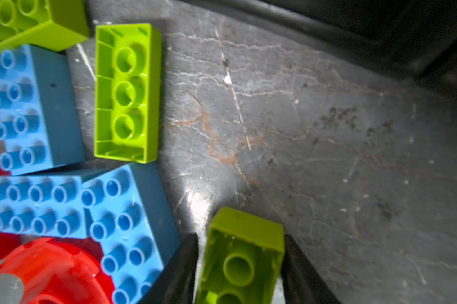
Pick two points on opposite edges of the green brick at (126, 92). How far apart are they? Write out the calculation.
Actual span ≈ 3.4 cm
Edge pixels: (95, 92), (159, 93)
Apparent span = √((159 − 95)² + (93 − 92)²) = 64 px
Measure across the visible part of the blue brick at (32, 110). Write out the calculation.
Actual span ≈ 6.3 cm
Edge pixels: (20, 47), (44, 169)
Apparent span = √((44 − 20)² + (169 − 47)²) = 124 px
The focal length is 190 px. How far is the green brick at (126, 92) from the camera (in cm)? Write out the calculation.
Depth = focal length × actual span ÷ apparent span = 190 × 3.4 ÷ 64 = 10.1 cm
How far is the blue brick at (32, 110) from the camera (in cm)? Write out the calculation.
Depth = focal length × actual span ÷ apparent span = 190 × 6.3 ÷ 124 = 9.7 cm
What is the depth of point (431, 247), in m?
0.08
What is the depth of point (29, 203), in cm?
10.6
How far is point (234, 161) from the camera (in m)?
0.10
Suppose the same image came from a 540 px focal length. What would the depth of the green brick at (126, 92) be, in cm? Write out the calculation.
Depth = focal length × actual span ÷ apparent span = 540 × 3.4 ÷ 64 = 28.7 cm
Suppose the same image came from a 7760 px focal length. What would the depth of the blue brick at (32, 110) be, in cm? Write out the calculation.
Depth = focal length × actual span ÷ apparent span = 7760 × 6.3 ÷ 124 = 394.3 cm
